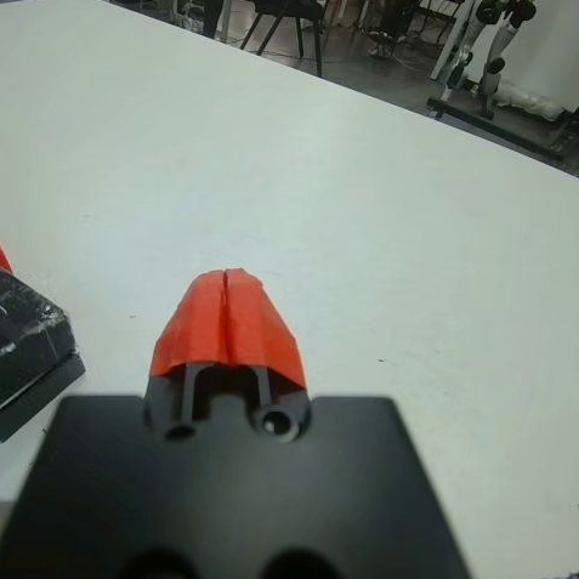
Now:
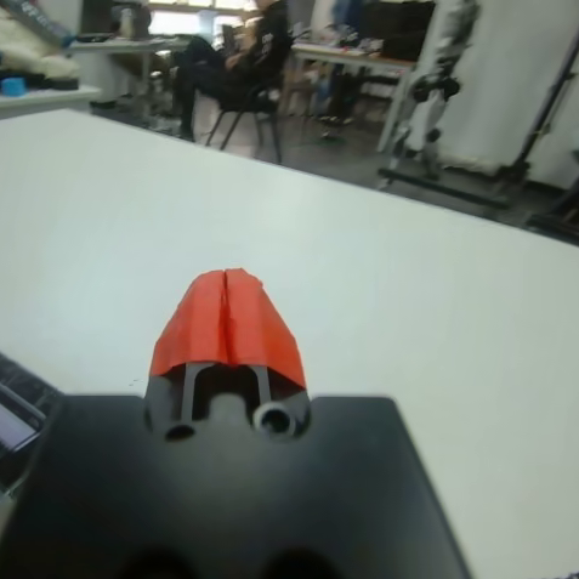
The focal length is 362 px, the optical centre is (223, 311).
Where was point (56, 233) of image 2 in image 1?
[61, 141]
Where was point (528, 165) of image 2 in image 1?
out of view
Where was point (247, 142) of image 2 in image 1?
[285, 52]
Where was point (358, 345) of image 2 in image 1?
[386, 299]
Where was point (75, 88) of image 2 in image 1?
out of view
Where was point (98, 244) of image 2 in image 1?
[108, 157]
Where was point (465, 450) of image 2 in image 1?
[487, 427]
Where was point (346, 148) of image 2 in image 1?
[395, 71]
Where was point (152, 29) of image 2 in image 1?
out of view
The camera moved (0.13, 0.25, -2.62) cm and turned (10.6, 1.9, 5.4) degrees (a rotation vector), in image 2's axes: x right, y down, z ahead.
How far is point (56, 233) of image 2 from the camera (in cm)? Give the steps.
Match in image 1: (61, 141)
Lens distortion: small
Without the rotation = (61, 141) rotated by (-10.6, -1.9, -5.4) degrees = (45, 230)
Parallax in x = 45 - 56 = -11 px
Pixels from centre = 45 - 223 = -178 px
Depth = (focal length * move right - pixels from centre * move ahead) / parallax = (362 * 0.13 - (-178) * (-2.62)) / (-11) = (47.06 - 466.36) / (-11) = -419.3 / (-11) = 38.1 cm
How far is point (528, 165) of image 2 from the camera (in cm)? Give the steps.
Match in image 1: out of view, so can't triangulate
Depth by eye ≈ 208.3 cm
